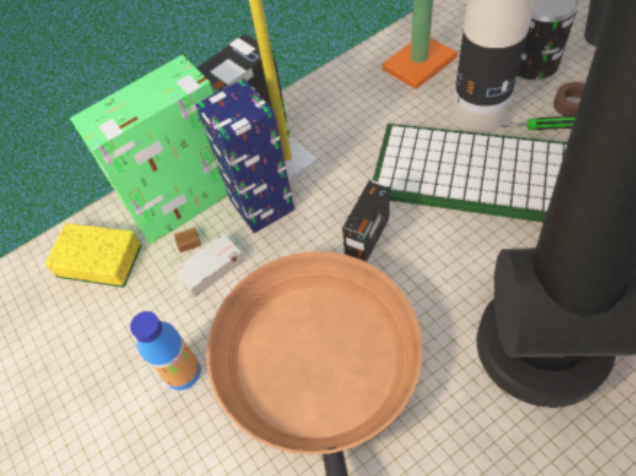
(1) Find which of the surface at (245, 382) and the screwdriver at (545, 123) lies farther from the camera.
Solution: the screwdriver at (545, 123)
(2) What distance is the surface at (165, 25) from the camera at in cm? A rough figure will do.
Solution: 260 centimeters
(3) Which would the camera see as farther away: the surface at (60, 206) or the bottle at (496, 28)?
Solution: the surface at (60, 206)
(4) From this vantage point, how far off is the box at (209, 265) in cm? A rough figure will do.
Solution: 74 centimeters
(5) Which would the camera see as farther away: the surface at (387, 136) or the surface at (519, 371)?
Solution: the surface at (387, 136)
(6) Is the surface at (236, 352) more than 130 centimeters from where the picture was taken? Yes or no?
Solution: no
(7) Please report the distance between the lens and the surface at (220, 371). Give it in cm. A rough figure will do.
Solution: 66 centimeters
(8) How far would I have to move to get from the surface at (60, 206) to the screwdriver at (545, 123) in a straight line in cm? A rough figure will do.
Solution: 177 centimeters
